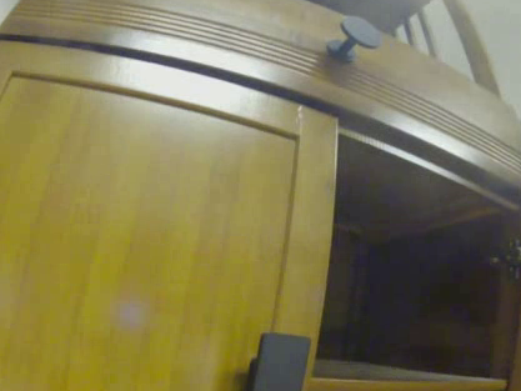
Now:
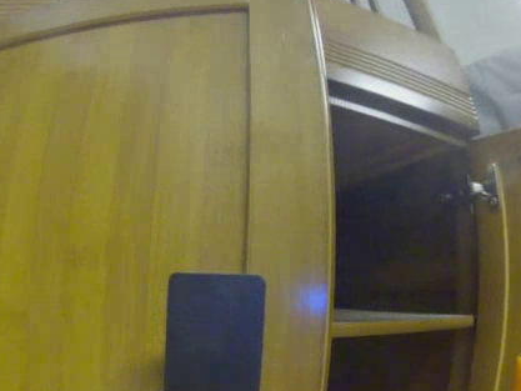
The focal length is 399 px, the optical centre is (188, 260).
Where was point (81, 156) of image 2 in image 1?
[135, 172]
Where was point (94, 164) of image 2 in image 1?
[144, 179]
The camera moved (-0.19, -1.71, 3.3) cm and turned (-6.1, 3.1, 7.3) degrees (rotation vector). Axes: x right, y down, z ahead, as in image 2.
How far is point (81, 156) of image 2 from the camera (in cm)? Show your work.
Match in image 1: (135, 172)
Lens distortion: too large to triangulate
Depth ≈ 13.8 cm
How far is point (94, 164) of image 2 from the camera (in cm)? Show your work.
Match in image 1: (144, 179)
Lens distortion: too large to triangulate
Depth ≈ 13.7 cm
